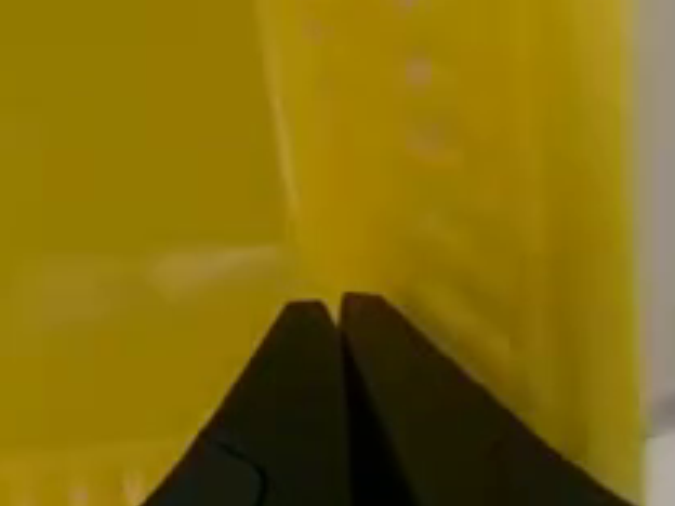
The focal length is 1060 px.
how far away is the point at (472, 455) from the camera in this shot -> about 74 millimetres
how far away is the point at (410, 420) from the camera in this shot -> about 78 millimetres
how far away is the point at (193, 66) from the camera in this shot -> about 154 millimetres
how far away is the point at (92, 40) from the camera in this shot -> about 150 millimetres
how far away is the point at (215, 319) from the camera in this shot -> about 167 millimetres
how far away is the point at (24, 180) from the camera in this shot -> about 153 millimetres
